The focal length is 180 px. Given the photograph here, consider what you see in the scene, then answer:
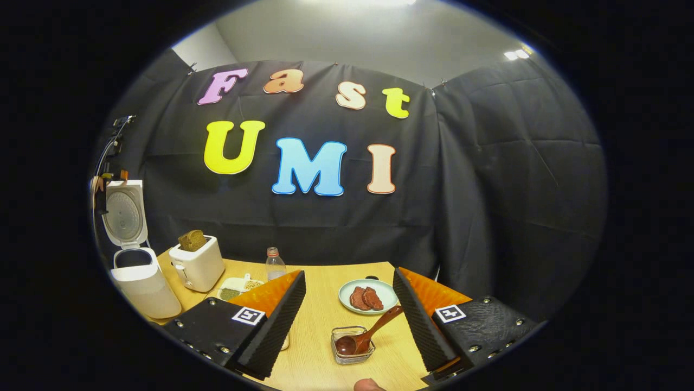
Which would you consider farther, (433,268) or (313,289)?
(433,268)

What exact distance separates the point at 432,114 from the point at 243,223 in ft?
4.630

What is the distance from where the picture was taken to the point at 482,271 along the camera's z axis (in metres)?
0.640

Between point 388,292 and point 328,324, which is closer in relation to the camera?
point 328,324

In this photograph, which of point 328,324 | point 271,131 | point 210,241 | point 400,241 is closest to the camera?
point 328,324

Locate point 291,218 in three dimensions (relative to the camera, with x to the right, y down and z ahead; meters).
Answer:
(-0.266, 0.102, 0.784)

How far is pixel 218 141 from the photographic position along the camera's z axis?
0.652m

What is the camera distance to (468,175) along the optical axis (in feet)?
2.656

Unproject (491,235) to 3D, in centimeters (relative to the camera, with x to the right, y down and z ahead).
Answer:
(74.8, 21.6, 65.6)

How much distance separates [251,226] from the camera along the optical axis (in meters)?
0.729

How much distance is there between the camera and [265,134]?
738mm

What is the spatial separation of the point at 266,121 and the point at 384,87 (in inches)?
31.78

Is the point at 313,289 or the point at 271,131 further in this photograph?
the point at 271,131

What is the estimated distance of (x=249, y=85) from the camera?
665mm

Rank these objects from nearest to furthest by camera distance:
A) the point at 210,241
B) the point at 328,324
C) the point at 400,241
the point at 328,324
the point at 210,241
the point at 400,241

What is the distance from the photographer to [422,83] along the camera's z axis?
1082 mm

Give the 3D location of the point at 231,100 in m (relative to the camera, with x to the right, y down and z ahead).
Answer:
(-0.648, -0.617, 0.644)

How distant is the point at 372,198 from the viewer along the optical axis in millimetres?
893

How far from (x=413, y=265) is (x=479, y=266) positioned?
39.7cm

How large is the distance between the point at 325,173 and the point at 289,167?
0.177 metres

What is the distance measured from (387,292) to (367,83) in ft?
4.189

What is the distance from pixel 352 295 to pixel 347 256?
37.5 centimetres

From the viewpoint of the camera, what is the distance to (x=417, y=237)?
940 mm
